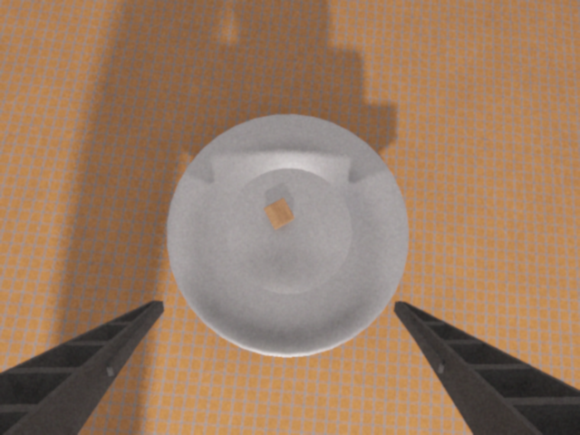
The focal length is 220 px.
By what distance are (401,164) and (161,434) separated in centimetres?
29.9

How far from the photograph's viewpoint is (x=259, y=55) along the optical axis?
0.690 feet

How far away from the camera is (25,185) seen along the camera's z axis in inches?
7.37

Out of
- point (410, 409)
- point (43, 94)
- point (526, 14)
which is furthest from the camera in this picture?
point (526, 14)

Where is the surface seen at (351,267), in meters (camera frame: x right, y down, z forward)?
(0.051, 0.042, 0.182)

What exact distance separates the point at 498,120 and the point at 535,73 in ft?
0.222

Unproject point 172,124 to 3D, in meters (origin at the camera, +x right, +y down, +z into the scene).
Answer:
(-0.107, -0.085, 0.199)

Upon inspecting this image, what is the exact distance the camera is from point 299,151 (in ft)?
0.624

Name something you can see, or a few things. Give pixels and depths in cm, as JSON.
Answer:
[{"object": "plate", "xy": [296, 262], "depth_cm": 18.4}, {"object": "block", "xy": [279, 213], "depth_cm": 17.0}]

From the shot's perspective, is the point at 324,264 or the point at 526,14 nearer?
the point at 324,264

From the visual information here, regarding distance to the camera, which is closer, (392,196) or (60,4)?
(392,196)

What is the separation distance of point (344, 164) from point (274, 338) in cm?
15.1

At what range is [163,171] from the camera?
0.634ft

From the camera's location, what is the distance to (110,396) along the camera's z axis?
0.170 m

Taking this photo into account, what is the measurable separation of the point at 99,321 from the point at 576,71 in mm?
505

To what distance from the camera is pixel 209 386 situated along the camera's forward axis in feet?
0.570

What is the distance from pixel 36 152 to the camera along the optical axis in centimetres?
19.1

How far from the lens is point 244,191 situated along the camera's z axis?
0.622 ft
